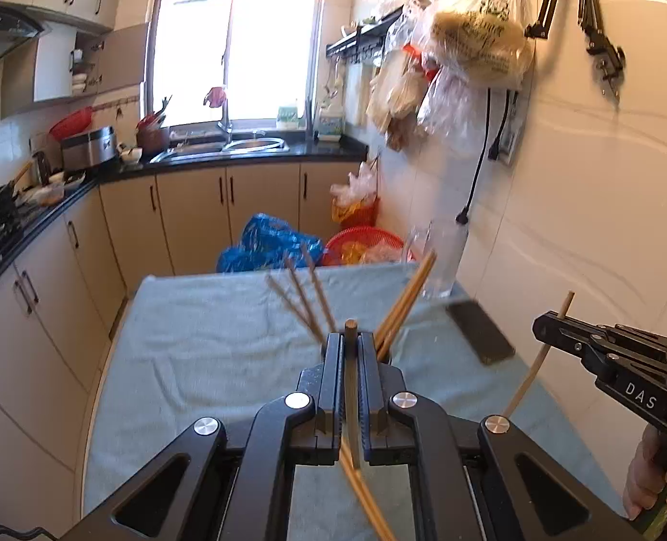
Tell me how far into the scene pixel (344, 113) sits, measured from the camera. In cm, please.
about 163.4 cm
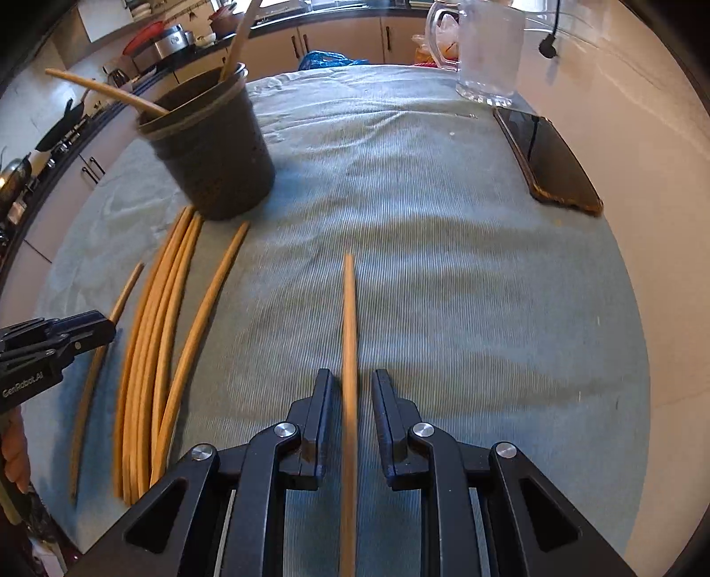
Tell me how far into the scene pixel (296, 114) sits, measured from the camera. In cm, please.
about 24.7 cm
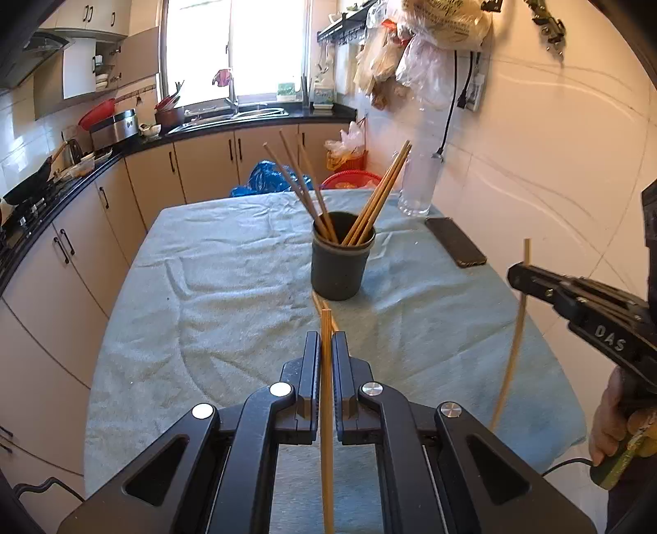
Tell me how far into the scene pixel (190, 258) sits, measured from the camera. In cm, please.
about 40.7 cm
